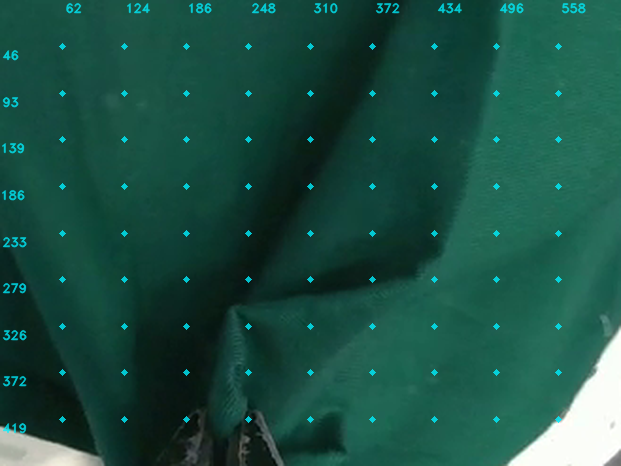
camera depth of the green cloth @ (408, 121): 166 millimeters.
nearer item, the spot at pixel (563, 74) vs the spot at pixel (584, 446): The spot at pixel (563, 74).
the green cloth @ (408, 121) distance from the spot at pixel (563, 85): 39 millimeters.
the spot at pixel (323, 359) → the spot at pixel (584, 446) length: 356 millimeters.
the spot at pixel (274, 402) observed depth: 159 millimeters.
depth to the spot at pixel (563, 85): 175 millimeters.
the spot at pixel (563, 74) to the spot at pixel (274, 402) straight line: 99 millimeters.
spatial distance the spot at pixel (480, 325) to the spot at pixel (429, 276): 58 millimeters.
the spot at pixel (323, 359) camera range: 161 millimeters.
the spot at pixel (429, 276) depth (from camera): 168 millimeters.
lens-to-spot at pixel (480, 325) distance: 219 millimeters.
